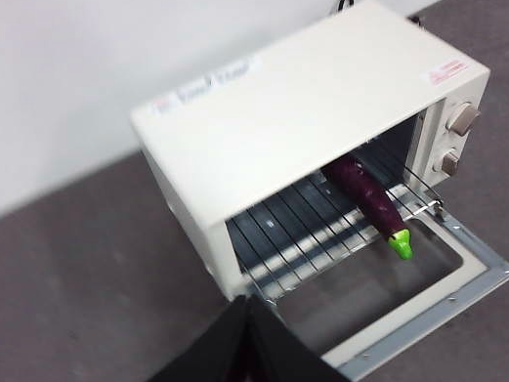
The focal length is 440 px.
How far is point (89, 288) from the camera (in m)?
0.634
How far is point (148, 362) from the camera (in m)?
0.561
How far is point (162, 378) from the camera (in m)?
0.084
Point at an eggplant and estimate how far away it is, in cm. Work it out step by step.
Position in the image: (347, 175)
Opposite edges: (364, 214), (386, 194)
Size in pixels = √((386 − 364)² + (214 − 194)²) = 30 px
Physical size ≈ 3.3 cm
Depth = focal length × physical size ÷ size in pixels = 440 × 3.3 ÷ 30 = 48.4 cm
